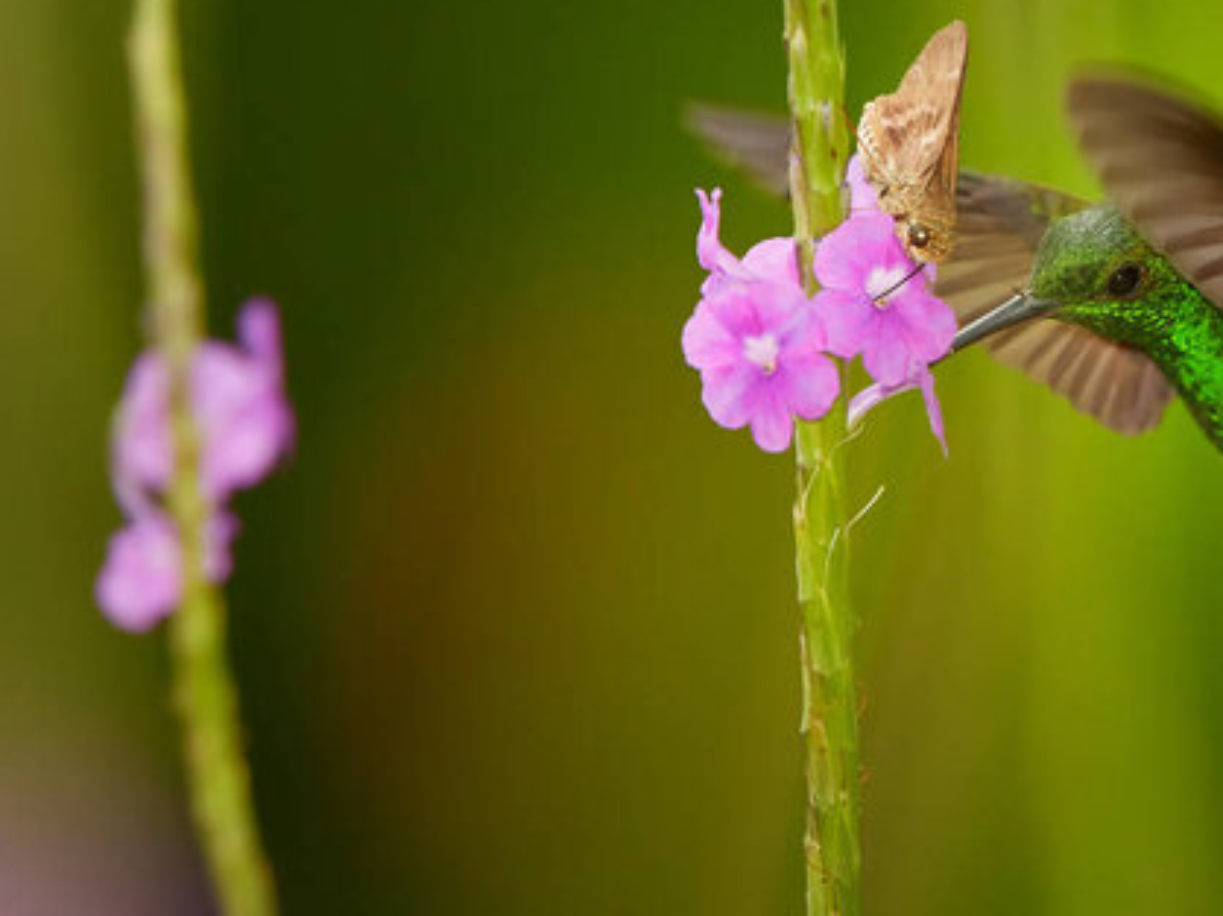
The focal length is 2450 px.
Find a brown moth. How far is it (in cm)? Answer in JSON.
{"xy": [920, 144], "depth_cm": 25.9}
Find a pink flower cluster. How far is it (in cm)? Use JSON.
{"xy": [223, 463], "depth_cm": 29.6}
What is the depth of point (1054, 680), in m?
0.418
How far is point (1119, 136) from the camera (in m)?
0.266
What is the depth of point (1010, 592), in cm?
43.2
